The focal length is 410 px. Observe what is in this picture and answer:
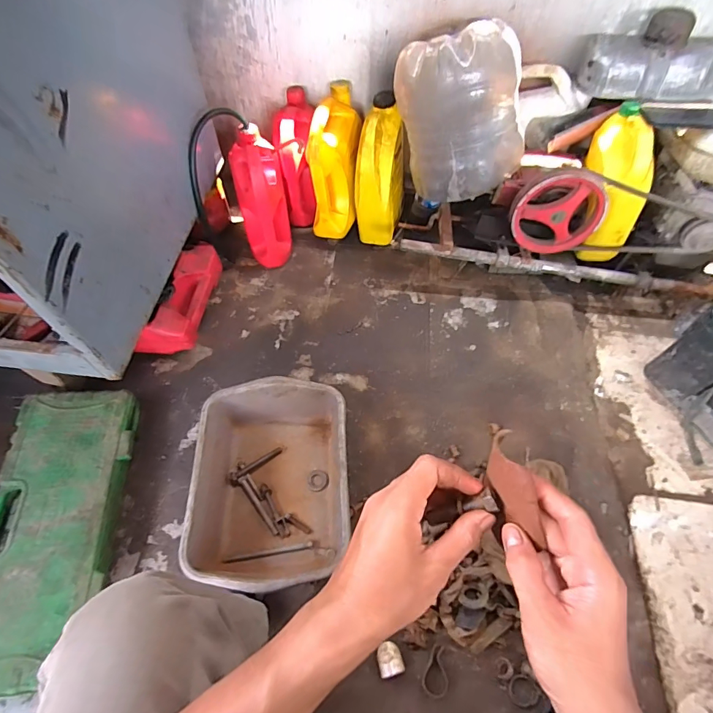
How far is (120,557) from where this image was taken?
725 mm

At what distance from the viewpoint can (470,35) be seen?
73.9 centimetres

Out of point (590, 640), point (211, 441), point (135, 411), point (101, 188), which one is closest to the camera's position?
point (590, 640)

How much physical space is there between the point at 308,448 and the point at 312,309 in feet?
1.214

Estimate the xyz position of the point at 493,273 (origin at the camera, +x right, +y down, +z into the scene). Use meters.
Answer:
(0.366, -0.222, 1.107)

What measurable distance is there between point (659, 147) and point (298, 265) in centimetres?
88.2

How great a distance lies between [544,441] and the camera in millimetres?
850

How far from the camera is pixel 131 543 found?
0.741 m

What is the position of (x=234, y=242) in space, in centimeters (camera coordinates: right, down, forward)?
(-33.5, -31.3, 114.1)

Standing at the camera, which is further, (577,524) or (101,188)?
(101,188)

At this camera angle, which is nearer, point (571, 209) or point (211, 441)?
point (211, 441)

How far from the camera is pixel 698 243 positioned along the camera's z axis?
90.5cm

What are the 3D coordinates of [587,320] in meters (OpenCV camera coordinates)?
(0.584, -0.091, 1.047)

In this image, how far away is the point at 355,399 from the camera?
911 mm

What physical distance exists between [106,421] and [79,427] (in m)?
0.047

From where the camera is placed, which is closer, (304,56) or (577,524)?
(577,524)

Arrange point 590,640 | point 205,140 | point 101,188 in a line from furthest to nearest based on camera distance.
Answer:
point 205,140, point 101,188, point 590,640

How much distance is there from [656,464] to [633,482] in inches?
2.88

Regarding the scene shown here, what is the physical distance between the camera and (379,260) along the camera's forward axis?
1128mm

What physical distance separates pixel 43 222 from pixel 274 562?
0.623 metres

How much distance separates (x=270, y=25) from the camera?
920 millimetres

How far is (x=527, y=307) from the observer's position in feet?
3.417

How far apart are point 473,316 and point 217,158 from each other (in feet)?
2.419
